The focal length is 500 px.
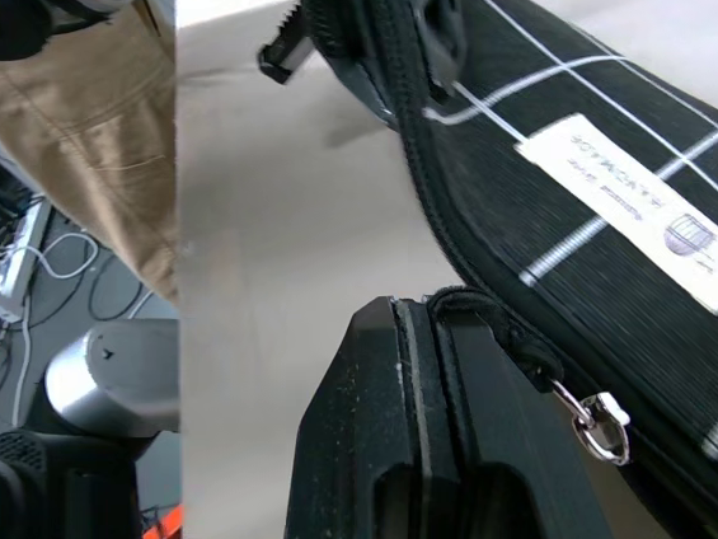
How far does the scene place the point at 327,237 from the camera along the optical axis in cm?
20.3

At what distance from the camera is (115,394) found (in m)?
0.327

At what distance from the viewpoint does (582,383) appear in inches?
3.66

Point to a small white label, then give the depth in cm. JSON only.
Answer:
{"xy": [639, 211], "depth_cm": 11.9}

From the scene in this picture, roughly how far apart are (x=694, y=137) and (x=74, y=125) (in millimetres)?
691

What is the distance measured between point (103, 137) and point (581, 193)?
0.686 meters

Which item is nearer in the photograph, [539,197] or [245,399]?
[539,197]

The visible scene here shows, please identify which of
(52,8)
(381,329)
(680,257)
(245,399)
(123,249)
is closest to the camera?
(381,329)

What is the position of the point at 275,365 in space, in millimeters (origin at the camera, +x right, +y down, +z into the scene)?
(-29, 34, 176)

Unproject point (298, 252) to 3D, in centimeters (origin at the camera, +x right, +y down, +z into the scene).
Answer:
(-2.4, -0.7, 20.3)

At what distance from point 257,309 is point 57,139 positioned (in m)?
0.607

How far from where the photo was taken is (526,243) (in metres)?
0.108

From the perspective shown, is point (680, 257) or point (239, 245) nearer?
point (680, 257)

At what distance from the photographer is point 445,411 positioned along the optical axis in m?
0.064

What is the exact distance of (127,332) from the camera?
35.7cm

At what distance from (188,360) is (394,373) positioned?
0.455 ft

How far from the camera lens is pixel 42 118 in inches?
24.39

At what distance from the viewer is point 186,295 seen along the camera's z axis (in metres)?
0.206
